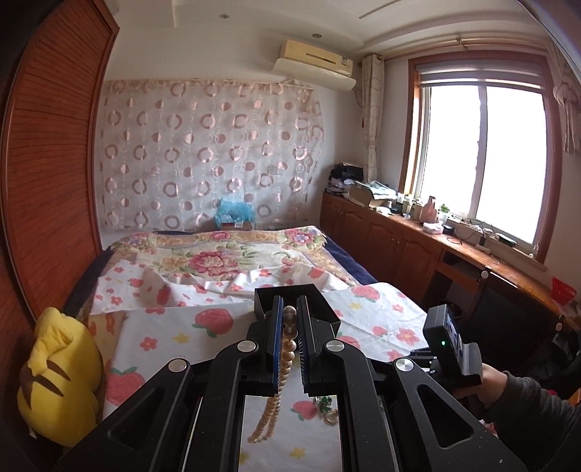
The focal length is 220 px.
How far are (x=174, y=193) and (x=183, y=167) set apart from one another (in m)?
0.257

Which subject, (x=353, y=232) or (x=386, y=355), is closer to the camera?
(x=386, y=355)

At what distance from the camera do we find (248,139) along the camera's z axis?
1.961 m

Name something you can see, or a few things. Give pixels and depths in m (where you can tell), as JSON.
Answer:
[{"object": "long white pearl necklace", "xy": [281, 367]}, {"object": "wooden wardrobe", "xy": [47, 163]}, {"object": "bed", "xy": [218, 258], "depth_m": 1.234}, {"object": "yellow plush toy", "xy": [60, 374]}, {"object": "wooden counter", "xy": [472, 254], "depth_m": 1.059}]

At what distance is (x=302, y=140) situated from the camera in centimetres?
212.9

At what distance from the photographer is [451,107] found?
1369 millimetres

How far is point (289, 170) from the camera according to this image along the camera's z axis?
2203 millimetres

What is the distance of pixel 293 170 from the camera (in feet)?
7.273

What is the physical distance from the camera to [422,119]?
166.9cm

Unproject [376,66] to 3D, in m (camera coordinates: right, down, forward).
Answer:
(0.936, -1.962, 1.695)

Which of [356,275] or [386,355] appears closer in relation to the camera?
[386,355]

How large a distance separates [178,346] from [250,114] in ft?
6.917

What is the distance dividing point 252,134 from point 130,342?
207.2 centimetres

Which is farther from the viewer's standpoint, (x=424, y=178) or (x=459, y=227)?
(x=424, y=178)

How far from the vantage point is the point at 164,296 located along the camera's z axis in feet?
2.329

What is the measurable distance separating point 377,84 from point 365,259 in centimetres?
187.1

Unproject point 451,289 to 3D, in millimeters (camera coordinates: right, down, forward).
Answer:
(1313, 342, 1446)

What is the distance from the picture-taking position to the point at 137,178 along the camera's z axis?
166.3 centimetres
